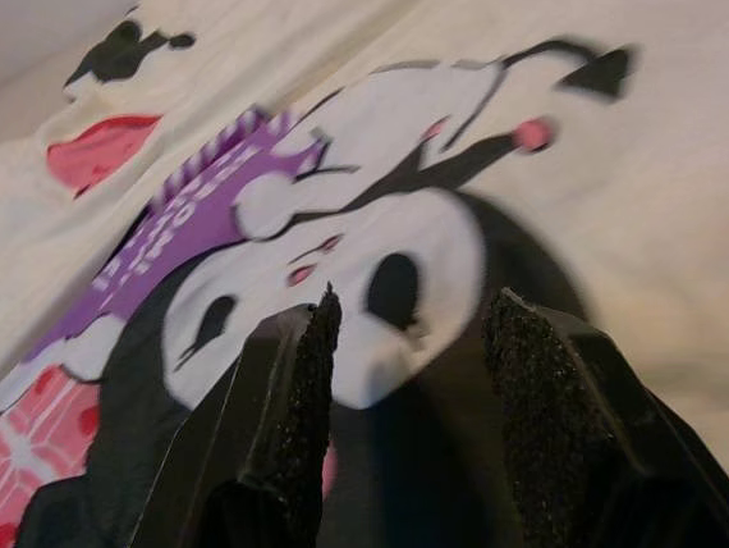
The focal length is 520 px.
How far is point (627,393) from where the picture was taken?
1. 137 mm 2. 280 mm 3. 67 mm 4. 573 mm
3
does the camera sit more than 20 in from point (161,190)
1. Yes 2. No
2
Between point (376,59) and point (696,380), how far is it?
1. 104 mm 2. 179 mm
2
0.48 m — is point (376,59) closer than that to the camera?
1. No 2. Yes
2
